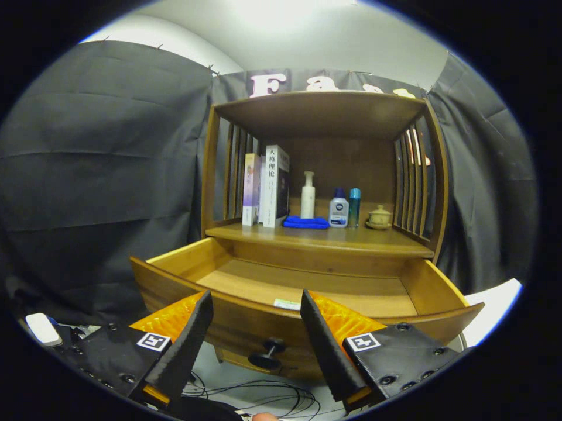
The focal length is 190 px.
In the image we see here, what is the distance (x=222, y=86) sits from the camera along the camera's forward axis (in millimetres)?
1139

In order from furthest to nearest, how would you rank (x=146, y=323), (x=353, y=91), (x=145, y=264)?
1. (x=353, y=91)
2. (x=145, y=264)
3. (x=146, y=323)

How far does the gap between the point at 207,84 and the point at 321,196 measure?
1323 mm

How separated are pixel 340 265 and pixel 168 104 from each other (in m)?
1.237

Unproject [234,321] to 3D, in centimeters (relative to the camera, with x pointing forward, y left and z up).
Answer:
(18.7, 5.2, -15.1)

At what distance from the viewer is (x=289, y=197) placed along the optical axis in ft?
2.362

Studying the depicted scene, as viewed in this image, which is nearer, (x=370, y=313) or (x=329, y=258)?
(x=370, y=313)

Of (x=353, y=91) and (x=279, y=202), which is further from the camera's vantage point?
(x=279, y=202)

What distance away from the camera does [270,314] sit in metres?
0.170

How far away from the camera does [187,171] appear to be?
92.8 cm

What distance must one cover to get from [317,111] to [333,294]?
529 mm

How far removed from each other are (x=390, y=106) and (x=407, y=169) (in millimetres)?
236

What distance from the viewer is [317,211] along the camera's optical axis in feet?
2.299

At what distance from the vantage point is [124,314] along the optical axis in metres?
0.574

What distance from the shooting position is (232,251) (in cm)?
52.6

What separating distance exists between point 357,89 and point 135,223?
178.2cm

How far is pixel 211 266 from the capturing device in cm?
43.0

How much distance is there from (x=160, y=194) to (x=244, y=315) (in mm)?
892

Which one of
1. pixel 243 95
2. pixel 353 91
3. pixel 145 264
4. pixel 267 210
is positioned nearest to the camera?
pixel 145 264

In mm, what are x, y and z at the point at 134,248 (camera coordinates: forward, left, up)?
(707, 695, -206)

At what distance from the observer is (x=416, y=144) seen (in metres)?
0.418

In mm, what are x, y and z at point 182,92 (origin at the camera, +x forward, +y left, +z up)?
(888, 601, 899)

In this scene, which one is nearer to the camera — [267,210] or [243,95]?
[267,210]
